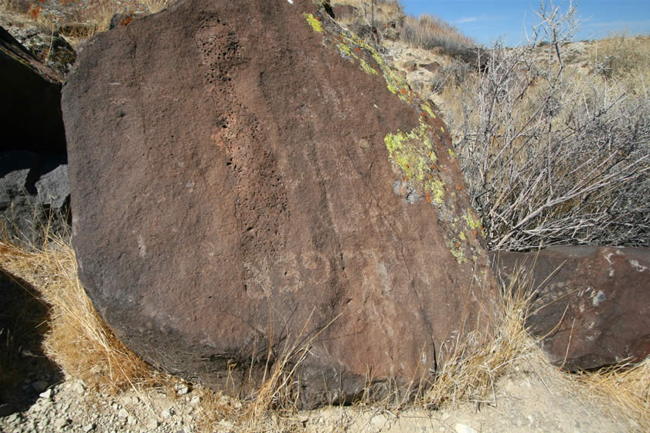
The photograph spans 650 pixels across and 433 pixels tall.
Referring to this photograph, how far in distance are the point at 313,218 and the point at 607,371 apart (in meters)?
1.70

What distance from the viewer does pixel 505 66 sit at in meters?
3.25

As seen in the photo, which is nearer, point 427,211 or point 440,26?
point 427,211

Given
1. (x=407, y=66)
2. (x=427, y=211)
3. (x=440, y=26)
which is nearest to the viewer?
(x=427, y=211)

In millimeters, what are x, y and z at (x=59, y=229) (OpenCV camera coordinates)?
(-1726, 85, 2834)

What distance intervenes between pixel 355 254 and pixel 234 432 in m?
0.91

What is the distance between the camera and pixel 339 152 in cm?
222

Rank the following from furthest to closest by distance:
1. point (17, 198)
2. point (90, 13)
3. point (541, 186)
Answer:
point (90, 13)
point (541, 186)
point (17, 198)

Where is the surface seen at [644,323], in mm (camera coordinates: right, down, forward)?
(1568, 528, 2145)

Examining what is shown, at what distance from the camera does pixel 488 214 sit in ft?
10.1

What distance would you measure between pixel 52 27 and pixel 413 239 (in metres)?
5.23

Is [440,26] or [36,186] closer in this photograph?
[36,186]

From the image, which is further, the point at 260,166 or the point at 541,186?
the point at 541,186

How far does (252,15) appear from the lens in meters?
2.30

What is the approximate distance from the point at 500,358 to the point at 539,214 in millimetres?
1399

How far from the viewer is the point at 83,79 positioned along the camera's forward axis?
1.88 meters

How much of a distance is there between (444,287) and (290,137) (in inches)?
41.6

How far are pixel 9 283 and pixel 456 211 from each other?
2490 mm

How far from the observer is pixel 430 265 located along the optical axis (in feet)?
7.14

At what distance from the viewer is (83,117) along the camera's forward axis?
184 centimetres

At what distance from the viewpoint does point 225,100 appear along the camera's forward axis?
210 centimetres

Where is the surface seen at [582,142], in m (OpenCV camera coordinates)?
(1.89, -0.54, 3.20)

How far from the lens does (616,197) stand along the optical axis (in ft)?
10.3
